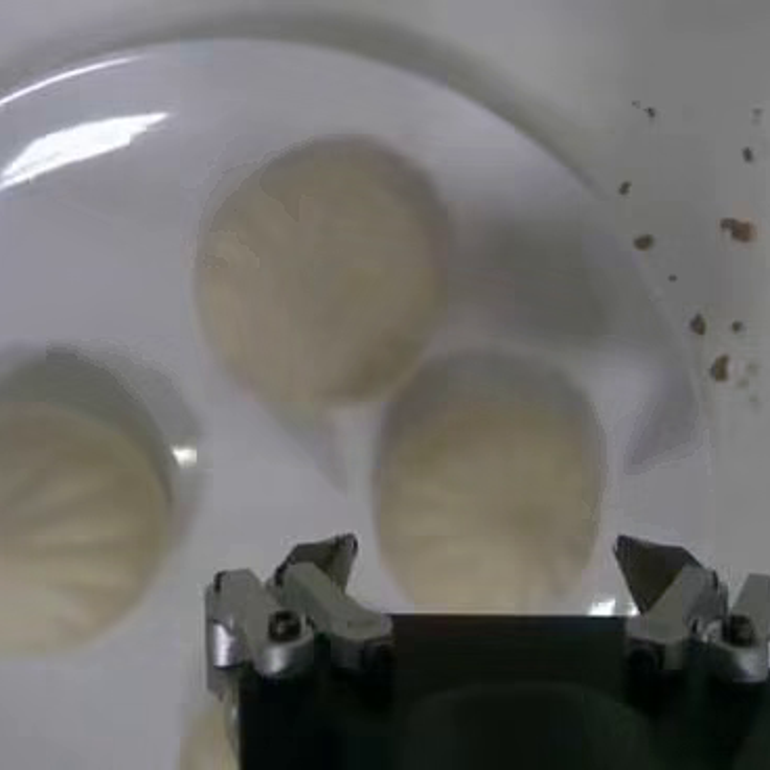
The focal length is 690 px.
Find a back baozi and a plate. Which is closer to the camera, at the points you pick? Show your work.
Back baozi: pixel (490, 480), depth ~ 25.7 cm
Plate: pixel (30, 231), depth ~ 21.9 cm
Depths: 21.9 < 25.7
Closer to the camera: plate
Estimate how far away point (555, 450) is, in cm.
26.1
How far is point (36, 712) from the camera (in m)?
0.24
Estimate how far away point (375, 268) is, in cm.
24.5
